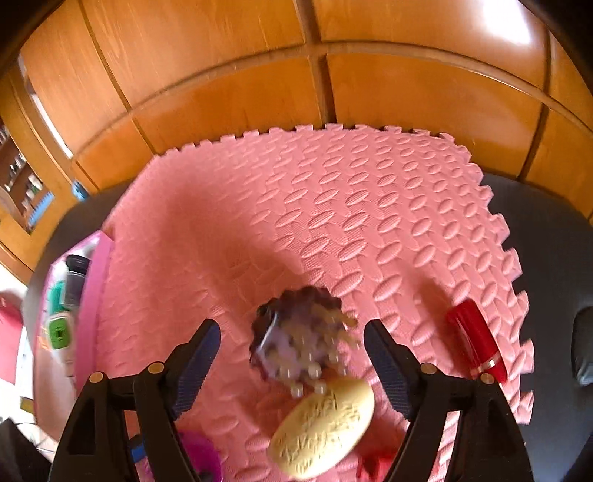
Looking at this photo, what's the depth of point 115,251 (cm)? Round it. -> 25 cm
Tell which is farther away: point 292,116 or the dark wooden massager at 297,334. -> point 292,116
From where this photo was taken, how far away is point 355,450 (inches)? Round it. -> 4 in
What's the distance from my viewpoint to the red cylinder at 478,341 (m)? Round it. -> 0.10 m
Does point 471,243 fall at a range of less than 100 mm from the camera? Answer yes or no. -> no
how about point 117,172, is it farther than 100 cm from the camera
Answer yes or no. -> no
